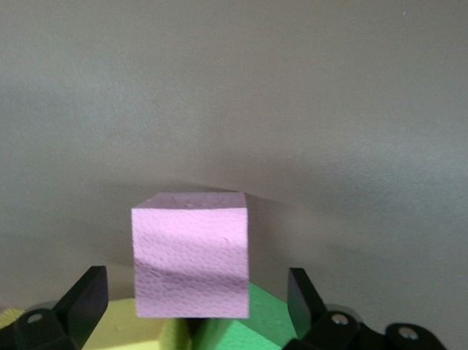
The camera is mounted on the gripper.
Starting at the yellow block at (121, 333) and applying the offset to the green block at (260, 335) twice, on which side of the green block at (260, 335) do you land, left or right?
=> right
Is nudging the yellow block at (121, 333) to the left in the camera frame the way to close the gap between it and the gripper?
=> no
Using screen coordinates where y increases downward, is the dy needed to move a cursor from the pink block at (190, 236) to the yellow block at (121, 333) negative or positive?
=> positive
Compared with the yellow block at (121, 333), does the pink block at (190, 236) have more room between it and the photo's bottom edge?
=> yes
